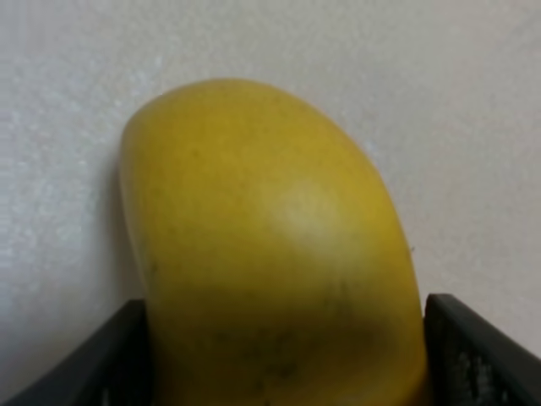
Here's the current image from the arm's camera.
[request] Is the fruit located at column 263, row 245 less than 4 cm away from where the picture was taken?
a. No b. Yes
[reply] a.
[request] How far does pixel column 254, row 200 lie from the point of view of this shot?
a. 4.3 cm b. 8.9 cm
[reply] b.
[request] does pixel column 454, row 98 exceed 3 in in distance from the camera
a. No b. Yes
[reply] b.
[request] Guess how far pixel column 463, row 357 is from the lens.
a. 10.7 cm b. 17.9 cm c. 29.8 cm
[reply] a.
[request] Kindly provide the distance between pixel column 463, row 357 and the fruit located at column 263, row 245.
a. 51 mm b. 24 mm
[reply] a.
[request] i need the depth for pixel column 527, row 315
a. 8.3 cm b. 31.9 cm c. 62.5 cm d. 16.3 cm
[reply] d.
